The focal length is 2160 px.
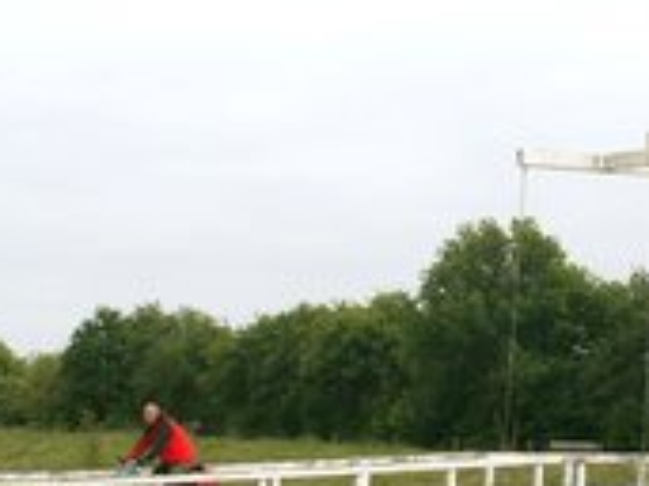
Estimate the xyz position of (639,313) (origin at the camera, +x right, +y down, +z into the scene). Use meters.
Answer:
(10.64, 2.37, 72.32)

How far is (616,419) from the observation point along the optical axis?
73185 millimetres

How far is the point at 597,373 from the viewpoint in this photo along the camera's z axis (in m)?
73.5

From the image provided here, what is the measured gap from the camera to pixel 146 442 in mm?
22208

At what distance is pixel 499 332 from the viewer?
7857cm

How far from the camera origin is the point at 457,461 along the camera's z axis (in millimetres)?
22909

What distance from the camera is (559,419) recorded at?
75.7 metres

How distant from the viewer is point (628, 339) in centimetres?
7219

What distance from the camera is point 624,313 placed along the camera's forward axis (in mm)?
73719

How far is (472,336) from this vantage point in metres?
79.6
